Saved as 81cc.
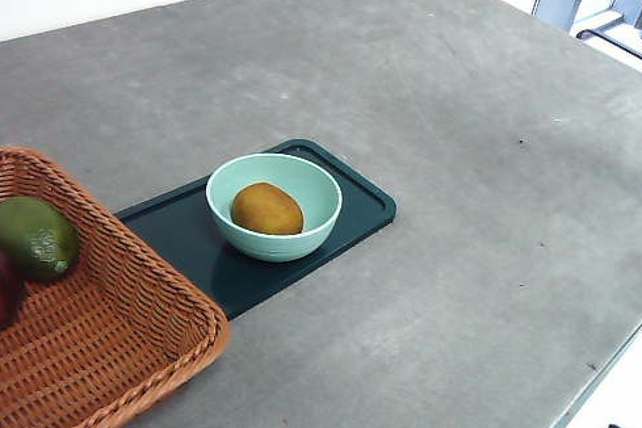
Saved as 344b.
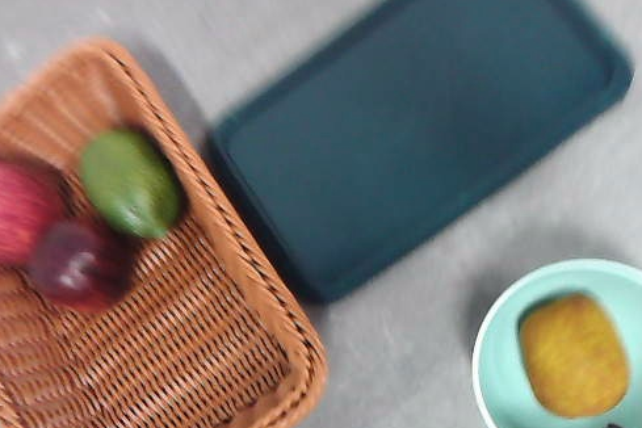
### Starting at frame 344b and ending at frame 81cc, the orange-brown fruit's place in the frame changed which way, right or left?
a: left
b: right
a

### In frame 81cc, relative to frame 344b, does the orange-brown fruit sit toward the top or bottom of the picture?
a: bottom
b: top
b

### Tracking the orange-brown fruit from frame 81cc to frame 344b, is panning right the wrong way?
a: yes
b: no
b

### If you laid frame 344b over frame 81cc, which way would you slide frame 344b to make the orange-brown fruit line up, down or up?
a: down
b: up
b

